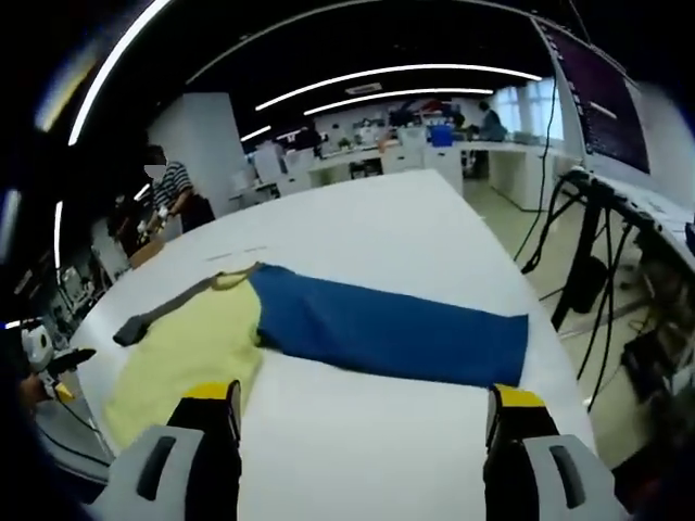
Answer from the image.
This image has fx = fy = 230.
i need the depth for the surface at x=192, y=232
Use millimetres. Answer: 1109
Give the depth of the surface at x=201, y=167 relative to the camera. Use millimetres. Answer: 2238
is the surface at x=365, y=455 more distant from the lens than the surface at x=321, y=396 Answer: no
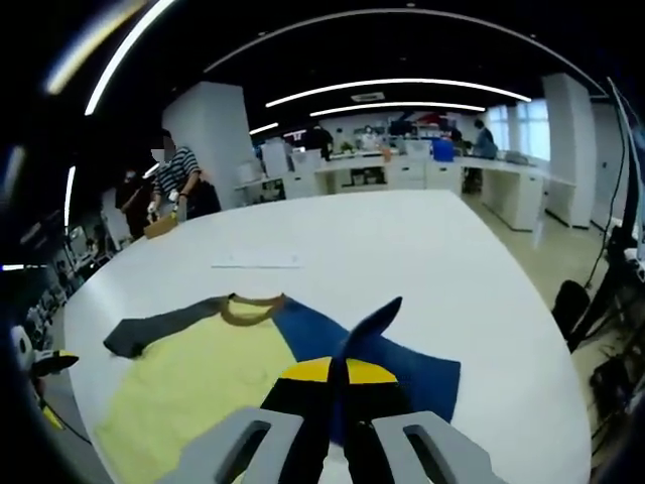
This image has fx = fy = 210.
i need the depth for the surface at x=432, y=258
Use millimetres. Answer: 393
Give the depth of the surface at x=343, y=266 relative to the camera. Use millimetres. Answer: 420
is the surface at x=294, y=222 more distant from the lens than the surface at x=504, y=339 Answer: yes
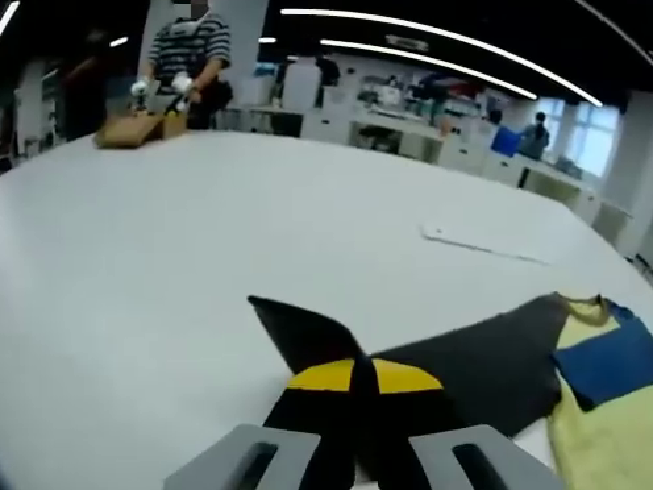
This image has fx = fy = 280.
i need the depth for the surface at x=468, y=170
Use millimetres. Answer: 2139
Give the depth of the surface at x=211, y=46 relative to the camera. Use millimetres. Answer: 978
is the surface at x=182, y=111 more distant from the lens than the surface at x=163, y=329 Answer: yes
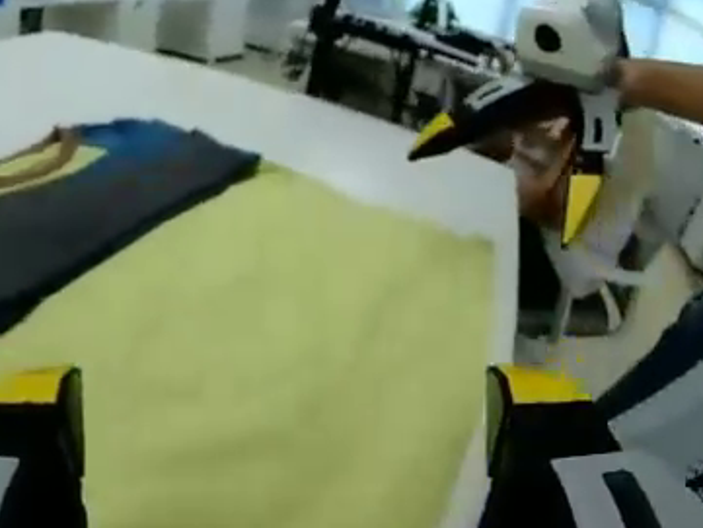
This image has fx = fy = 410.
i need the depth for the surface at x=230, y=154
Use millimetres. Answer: 368
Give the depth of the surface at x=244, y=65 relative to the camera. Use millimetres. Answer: 3798
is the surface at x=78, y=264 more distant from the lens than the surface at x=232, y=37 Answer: no
